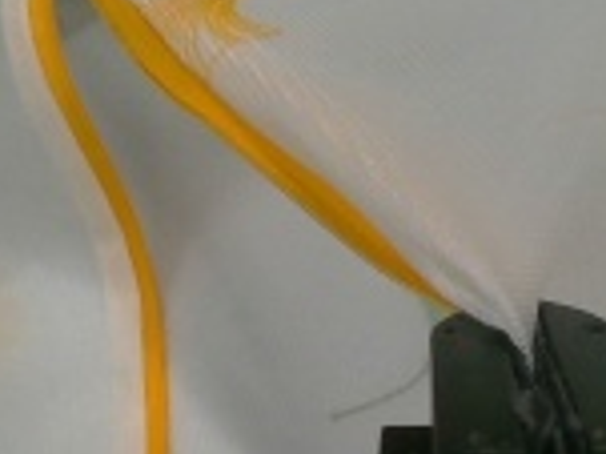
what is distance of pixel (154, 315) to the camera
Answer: 25.9 cm.
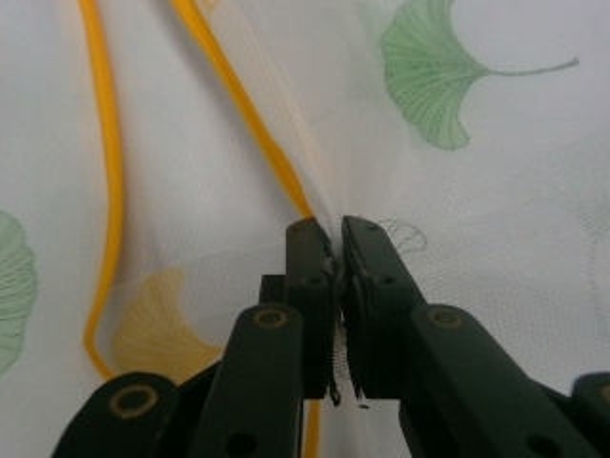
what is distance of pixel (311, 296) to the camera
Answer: 7.8 cm.
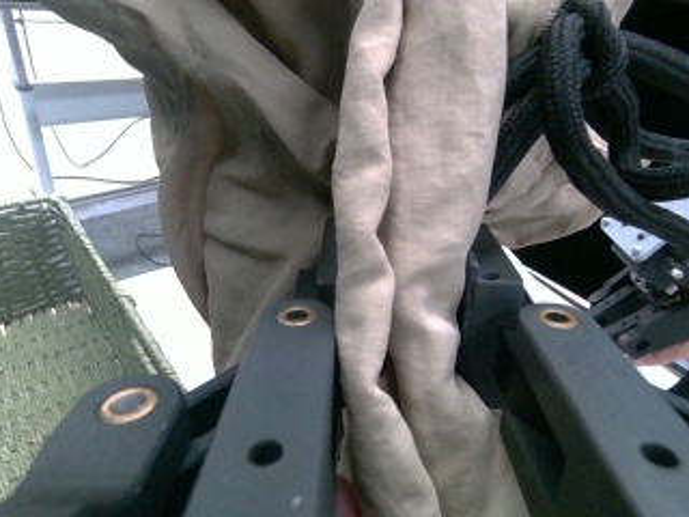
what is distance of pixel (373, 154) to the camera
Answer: 7.8 cm.
